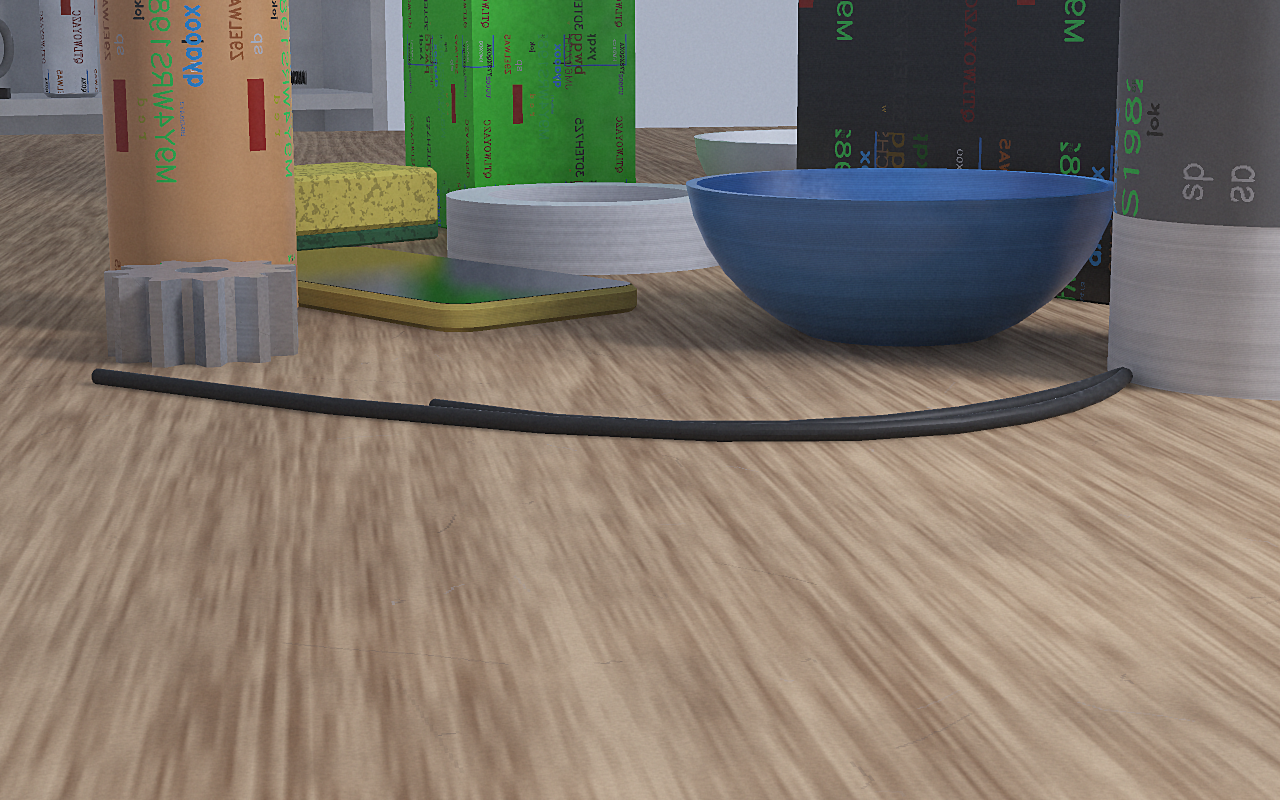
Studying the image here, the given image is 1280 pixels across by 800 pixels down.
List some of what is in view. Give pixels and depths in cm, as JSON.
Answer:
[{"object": "gear", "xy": [201, 312], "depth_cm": 53.5}]

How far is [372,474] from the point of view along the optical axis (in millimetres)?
409

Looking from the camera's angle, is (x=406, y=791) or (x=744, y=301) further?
(x=744, y=301)

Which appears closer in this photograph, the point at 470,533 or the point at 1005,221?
the point at 470,533

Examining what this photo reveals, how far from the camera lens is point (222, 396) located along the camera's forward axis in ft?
1.60

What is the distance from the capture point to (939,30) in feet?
2.27

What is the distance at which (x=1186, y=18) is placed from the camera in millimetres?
482

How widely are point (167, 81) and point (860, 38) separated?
0.840 feet

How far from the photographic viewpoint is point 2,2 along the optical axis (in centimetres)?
219.7

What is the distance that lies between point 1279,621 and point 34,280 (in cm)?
51.6

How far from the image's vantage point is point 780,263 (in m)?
0.55

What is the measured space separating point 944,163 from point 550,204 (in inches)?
5.41

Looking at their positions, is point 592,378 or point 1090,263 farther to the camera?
point 1090,263

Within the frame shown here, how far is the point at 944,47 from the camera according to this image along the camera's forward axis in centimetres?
69.0

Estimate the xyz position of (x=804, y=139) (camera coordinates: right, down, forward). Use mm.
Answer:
(59, -93, 751)

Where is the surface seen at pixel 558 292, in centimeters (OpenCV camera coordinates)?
(-2.4, -3.2, 61.8)

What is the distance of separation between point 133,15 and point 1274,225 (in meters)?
0.30

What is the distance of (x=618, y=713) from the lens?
0.878ft
